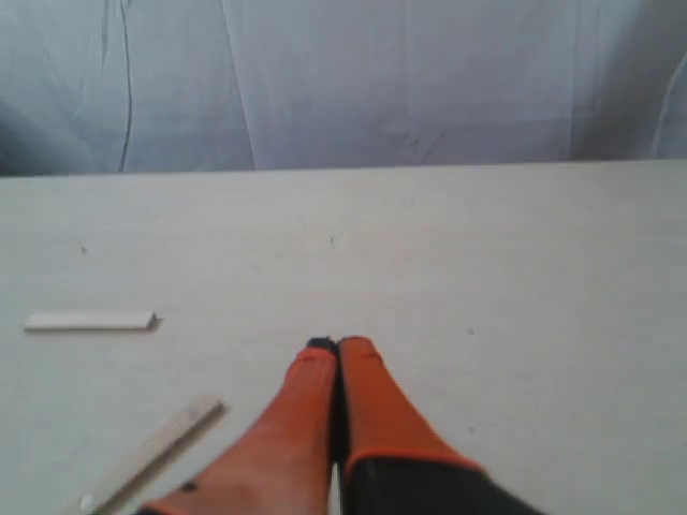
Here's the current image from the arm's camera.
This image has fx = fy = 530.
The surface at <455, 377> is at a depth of 370 millimeters.
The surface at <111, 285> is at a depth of 502 millimeters.
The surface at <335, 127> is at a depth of 755 millimeters.
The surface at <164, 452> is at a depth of 337 millimeters.
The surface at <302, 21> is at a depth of 688 millimeters.
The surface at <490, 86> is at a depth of 694 millimeters.
